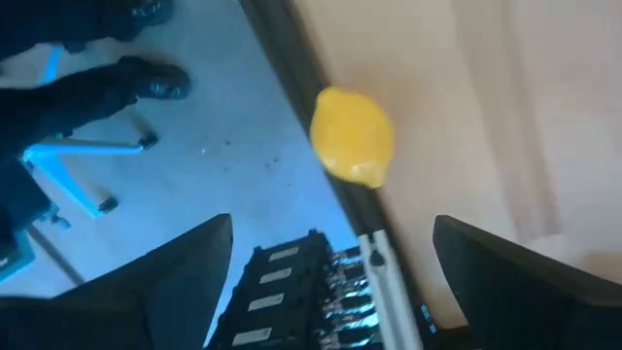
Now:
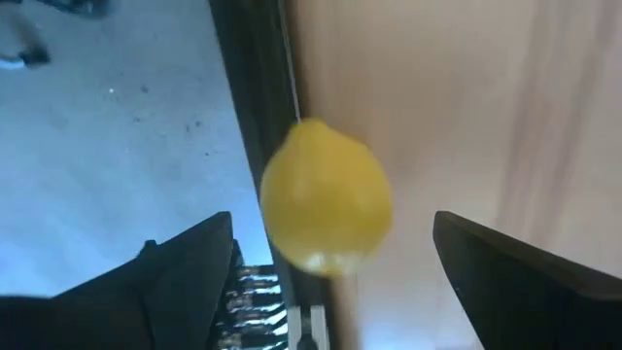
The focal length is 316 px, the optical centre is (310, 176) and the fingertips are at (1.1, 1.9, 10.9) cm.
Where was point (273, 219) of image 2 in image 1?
[322, 152]
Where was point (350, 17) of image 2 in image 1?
[341, 30]
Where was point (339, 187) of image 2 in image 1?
[354, 124]
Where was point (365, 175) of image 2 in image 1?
[368, 114]
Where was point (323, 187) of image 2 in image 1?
[344, 125]
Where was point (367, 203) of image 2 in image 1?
[374, 129]
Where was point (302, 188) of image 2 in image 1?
[332, 130]
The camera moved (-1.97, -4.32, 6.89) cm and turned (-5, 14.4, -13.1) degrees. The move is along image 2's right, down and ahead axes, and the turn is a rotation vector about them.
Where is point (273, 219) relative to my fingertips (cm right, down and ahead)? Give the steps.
In image 1: (322, 152)
Lens distortion: small
With the camera's turn undone = (322, 152) rotated by (5, -14.4, 13.1) degrees = (251, 118)
Disparity in y = 118 - 219 = -101 px
Pixels from centre = 118 - 176 = -58 px
Depth = (focal length × move down - pixels from centre × move ahead) / disparity = (316 × (-4.32) - (-58) × 6.89) / (-101) = (-1365.12 - (-399.62)) / (-101) = -965.5 / (-101) = 9.6 cm
Right of the camera = (x - centre x) × depth / focal length = (273 - 310) × 9.6 / 316 = -1.1 cm
Down from the camera = (y - centre y) × depth / focal length = (219 - 176) × 9.6 / 316 = 1.3 cm
Offset = (right, down, depth) - fingertips = (-1.1, 1.3, 9.6) - (1.1, 1.9, 10.9) = (-2.2, -0.6, -1.3) cm
Would closing now pinch that exact spot? maybe
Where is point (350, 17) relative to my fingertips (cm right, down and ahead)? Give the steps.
In image 1: (341, 30)
Lens distortion: small
With the camera's turn undone = (341, 30) rotated by (5, -14.4, 13.1) degrees = (298, -2)
Disparity in x = 298 - 350 = -52 px
Pixels from centre = 298 - 310 = -12 px
Depth = (focal length × move right - pixels from centre × move ahead) / disparity = (316 × (-1.97) - (-12) × 6.89) / (-52) = (-622.52 - (-82.68)) / (-52) = -539.84 / (-52) = 10.4 cm
Right of the camera = (x - centre x) × depth / focal length = (350 - 310) × 10.4 / 316 = 1.3 cm
Down from the camera = (y - centre y) × depth / focal length = (17 - 176) × 10.4 / 316 = -5.2 cm
Offset = (right, down, depth) - fingertips = (1.3, -5.2, 10.4) - (1.1, 1.9, 10.9) = (0.2, -7.1, -0.5) cm
Would closing now pinch that exact spot? no
